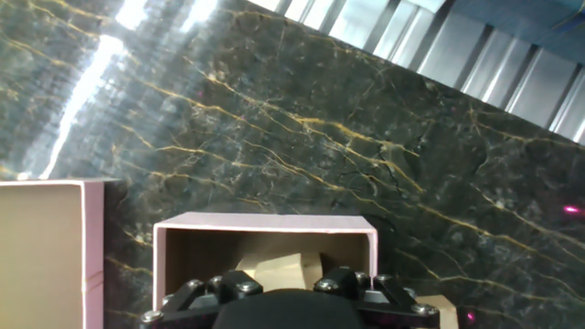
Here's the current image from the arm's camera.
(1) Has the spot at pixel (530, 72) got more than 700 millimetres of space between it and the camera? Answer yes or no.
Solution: no
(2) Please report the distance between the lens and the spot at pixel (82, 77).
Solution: 347 millimetres
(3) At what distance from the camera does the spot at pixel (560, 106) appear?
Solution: 336 millimetres
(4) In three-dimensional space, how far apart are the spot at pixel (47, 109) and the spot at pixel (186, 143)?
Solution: 121 millimetres
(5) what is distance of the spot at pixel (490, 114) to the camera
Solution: 336 millimetres
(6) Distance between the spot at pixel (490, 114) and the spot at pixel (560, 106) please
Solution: 57 millimetres
